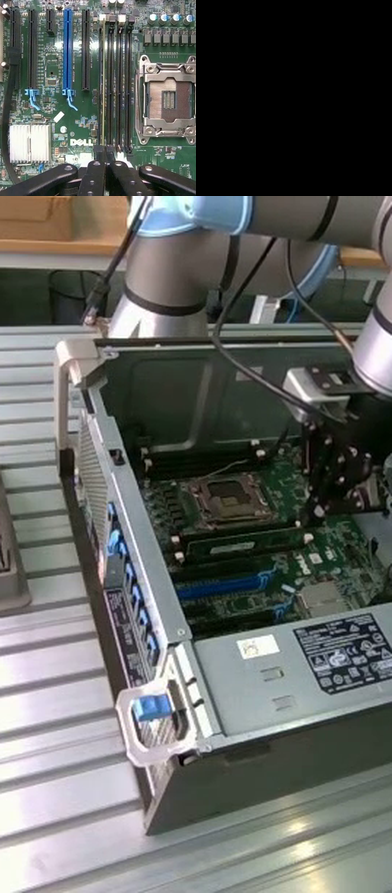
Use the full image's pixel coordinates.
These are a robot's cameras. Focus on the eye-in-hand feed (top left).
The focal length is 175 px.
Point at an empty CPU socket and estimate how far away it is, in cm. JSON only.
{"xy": [169, 100], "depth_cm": 19.9}
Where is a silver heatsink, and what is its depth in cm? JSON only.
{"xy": [30, 143], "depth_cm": 19.4}
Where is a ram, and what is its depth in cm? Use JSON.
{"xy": [102, 82], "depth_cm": 19.9}
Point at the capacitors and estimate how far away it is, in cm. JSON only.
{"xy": [176, 18], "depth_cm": 19.3}
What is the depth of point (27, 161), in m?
0.20
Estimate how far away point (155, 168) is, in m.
0.10
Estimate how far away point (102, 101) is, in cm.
19.9
